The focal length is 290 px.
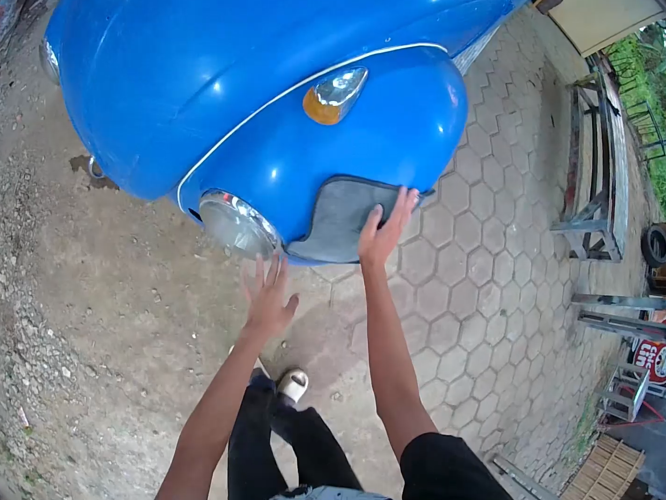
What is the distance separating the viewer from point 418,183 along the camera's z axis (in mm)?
573

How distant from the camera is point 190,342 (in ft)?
3.54

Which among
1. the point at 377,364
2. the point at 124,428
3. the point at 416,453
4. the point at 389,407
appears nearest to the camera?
the point at 416,453

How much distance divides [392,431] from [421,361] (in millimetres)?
1029

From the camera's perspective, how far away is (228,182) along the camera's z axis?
23.58 inches

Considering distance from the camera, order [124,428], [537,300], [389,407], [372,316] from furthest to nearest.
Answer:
[537,300] > [124,428] > [372,316] > [389,407]

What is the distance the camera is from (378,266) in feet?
1.76

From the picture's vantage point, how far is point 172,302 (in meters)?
1.06

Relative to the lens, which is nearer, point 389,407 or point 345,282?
point 389,407

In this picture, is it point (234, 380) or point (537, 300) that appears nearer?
point (234, 380)

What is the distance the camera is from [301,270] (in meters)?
1.21

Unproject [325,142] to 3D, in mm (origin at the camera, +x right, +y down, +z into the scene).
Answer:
(-11, -204, 520)

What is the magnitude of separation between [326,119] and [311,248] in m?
0.28

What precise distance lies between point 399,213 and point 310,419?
655mm

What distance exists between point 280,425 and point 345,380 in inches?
15.64

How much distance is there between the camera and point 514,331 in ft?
4.75

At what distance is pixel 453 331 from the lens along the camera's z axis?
134.1cm

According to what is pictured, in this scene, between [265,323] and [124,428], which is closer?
[265,323]

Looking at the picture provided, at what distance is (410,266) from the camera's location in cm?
127.5

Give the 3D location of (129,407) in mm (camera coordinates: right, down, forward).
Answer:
(-944, 755, 955)

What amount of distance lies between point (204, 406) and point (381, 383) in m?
0.28

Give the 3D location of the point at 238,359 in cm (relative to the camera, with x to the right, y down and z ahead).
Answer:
(-15.3, 18.1, 43.2)

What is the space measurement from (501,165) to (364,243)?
1398 mm
